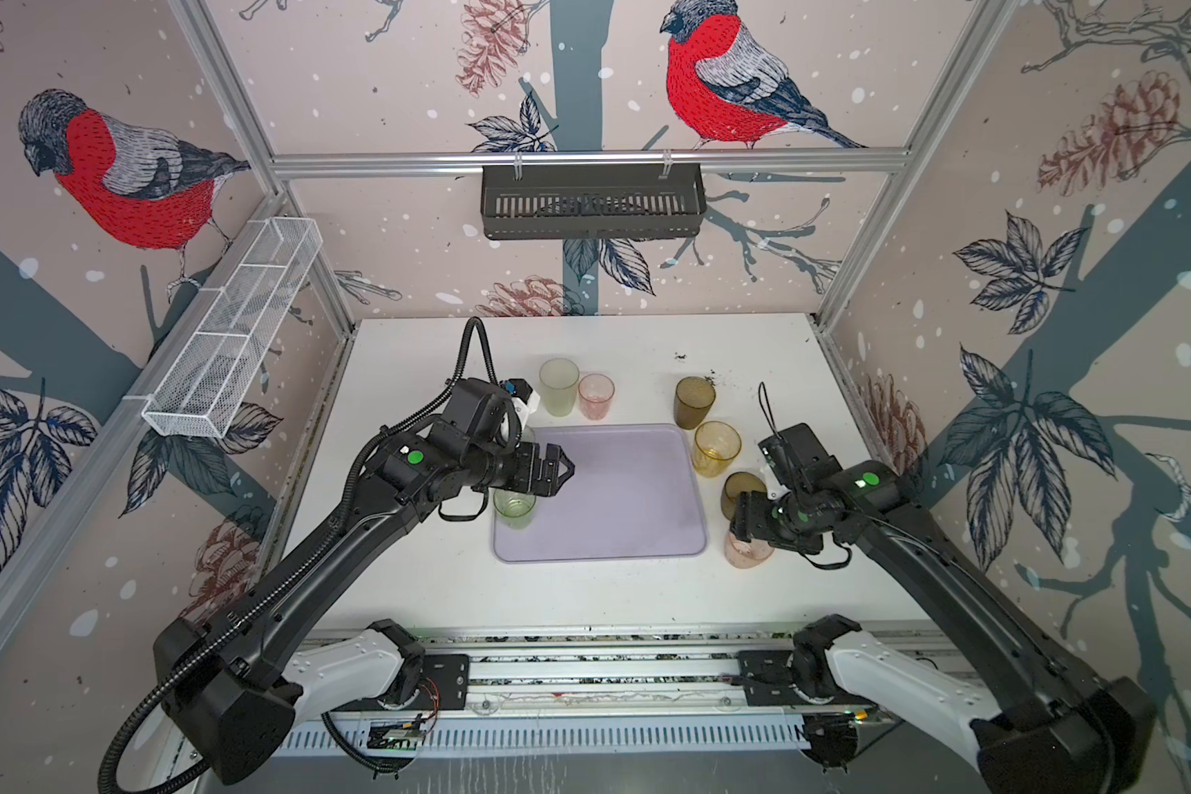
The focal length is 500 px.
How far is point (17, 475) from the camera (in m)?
0.528
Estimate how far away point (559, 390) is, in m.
0.968
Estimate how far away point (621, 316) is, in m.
1.256
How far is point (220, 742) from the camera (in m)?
0.369
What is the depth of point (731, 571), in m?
0.846
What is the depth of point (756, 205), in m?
1.043
